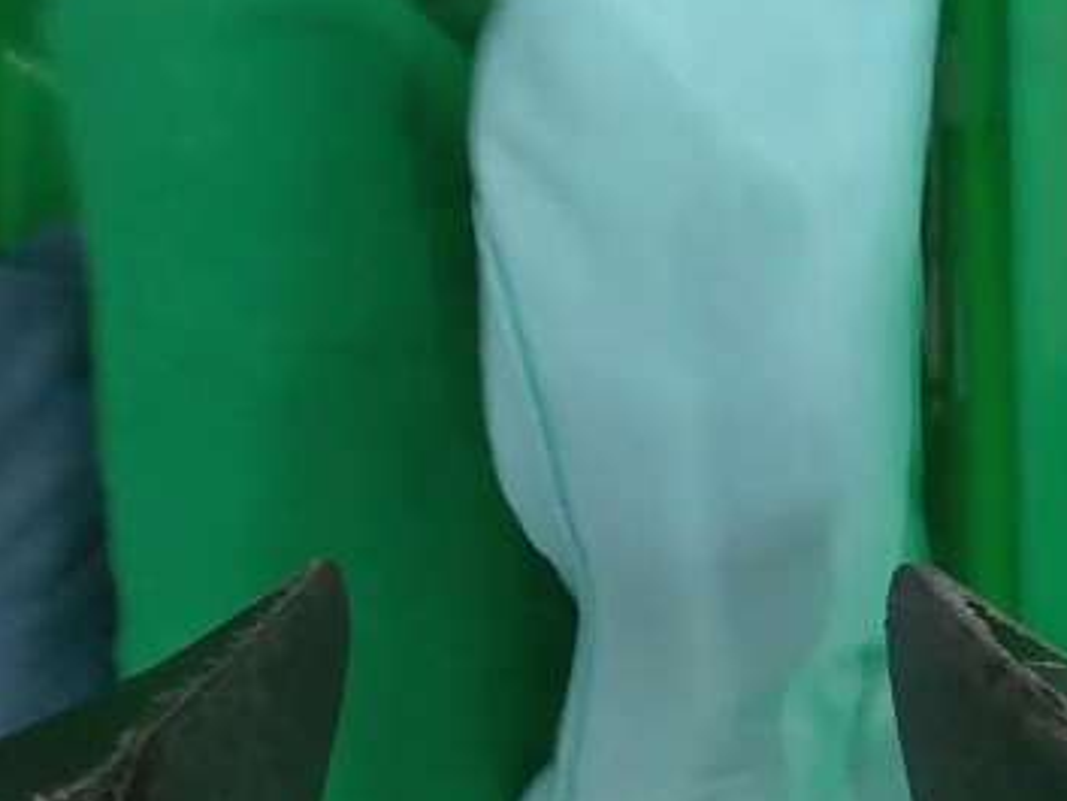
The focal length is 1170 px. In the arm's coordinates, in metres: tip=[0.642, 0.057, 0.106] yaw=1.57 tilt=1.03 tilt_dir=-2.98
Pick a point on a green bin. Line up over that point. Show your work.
Green bin: pixel (1050, 179)
Spot straight below the gripper: (666, 594)
Offset right in the picture ≈ 0.059 m
Offset up in the picture ≈ 0.060 m
Picture right, in the arm's axes = (cos(yaw), sin(yaw)) = (cos(1.57), sin(1.57)) = (0.001, 1.000)
Picture up, in the arm's axes = (-sin(yaw), cos(yaw)) = (-1.000, 0.001)
Move = offset right · picture right + offset up · picture up = 0.059 · (0.001, 1.000) + 0.060 · (-1.000, 0.001) = (-0.060, 0.059) m
Goal = tip + move = (0.642, 0.057) + (-0.060, 0.059) = (0.582, 0.116) m
Distance to move = √((-0.060)² + 0.059²) = 0.084 m
Lined up before moving (within 0.02 m)? 0.084 ≥ 0.02, so no
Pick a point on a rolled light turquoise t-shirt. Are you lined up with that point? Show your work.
Rolled light turquoise t-shirt: pixel (711, 330)
Spot straight below the gripper: (666, 594)
Offset right in the picture ≈ 0.009 m
Offset up in the picture ≈ 0.039 m
Picture right, in the arm's axes = (cos(yaw), sin(yaw)) = (cos(1.57), sin(1.57)) = (0.001, 1.000)
Picture up, in the arm's axes = (-sin(yaw), cos(yaw)) = (-1.000, 0.001)
Move = offset right · picture right + offset up · picture up = 0.009 · (0.001, 1.000) + 0.039 · (-1.000, 0.001) = (-0.039, 0.009) m
Goal = tip + move = (0.642, 0.057) + (-0.039, 0.009) = (0.603, 0.066) m
Distance to move = √((-0.039)² + 0.009²) = 0.040 m
Lined up (within 0.02 m)? 0.040 ≥ 0.02, so no
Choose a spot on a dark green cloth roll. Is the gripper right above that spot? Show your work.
Dark green cloth roll: pixel (231, 270)
Spot straight below the gripper: (666, 594)
Offset right in the picture ≈ -0.071 m
Offset up in the picture ≈ 0.054 m
Picture right, in the arm's axes = (cos(yaw), sin(yaw)) = (cos(1.57), sin(1.57)) = (0.001, 1.000)
Picture up, in the arm's axes = (-sin(yaw), cos(yaw)) = (-1.000, 0.001)
Move = offset right · picture right + offset up · picture up = -0.071 · (0.001, 1.000) + 0.054 · (-1.000, 0.001) = (-0.054, -0.071) m
Goal = tip + move = (0.642, 0.057) + (-0.054, -0.071) = (0.588, -0.014) m
Distance to move = √((-0.054)² + (-0.071)²) = 0.089 m
Lined up (within 0.02 m)? 0.089 ≥ 0.02, so no
